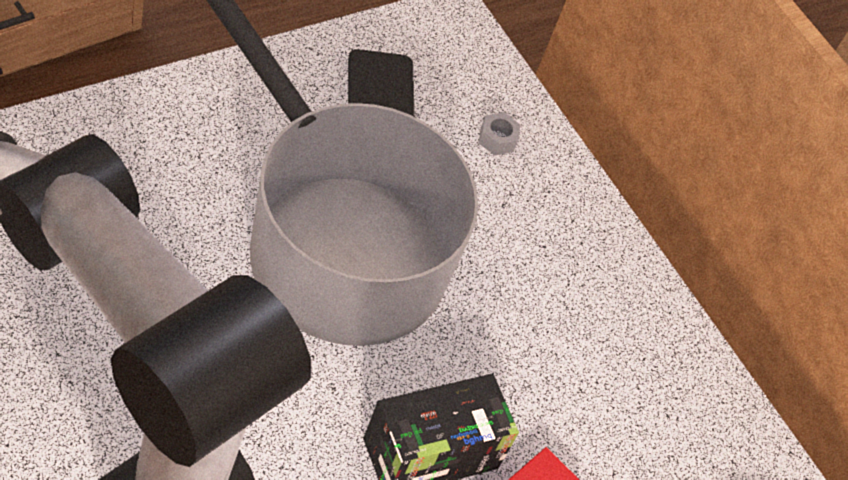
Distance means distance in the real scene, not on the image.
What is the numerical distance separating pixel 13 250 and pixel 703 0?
782 millimetres

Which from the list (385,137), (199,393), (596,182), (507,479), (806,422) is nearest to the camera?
(199,393)

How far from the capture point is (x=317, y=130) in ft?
4.494

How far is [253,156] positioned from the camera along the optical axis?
4.742 feet

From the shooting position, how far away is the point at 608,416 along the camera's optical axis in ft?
4.461

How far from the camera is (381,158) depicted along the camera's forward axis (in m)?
1.420

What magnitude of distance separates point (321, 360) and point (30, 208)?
1.088 feet

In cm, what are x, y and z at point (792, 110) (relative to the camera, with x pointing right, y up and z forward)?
(38.8, 13.6, 152.1)

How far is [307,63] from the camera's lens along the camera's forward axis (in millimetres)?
1530

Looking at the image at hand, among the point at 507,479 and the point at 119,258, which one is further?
the point at 507,479

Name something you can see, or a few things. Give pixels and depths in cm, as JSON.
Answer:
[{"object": "pot", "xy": [354, 210], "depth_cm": 142.9}]

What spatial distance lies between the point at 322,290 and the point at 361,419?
0.125 m

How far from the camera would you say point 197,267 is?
1.358m

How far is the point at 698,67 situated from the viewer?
1.633 metres

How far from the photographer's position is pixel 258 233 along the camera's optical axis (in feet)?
4.314

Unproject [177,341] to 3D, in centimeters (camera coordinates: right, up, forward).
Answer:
(-13.9, -5.7, 81.2)

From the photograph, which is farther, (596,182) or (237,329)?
(596,182)

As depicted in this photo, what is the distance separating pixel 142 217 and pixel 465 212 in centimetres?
30.8
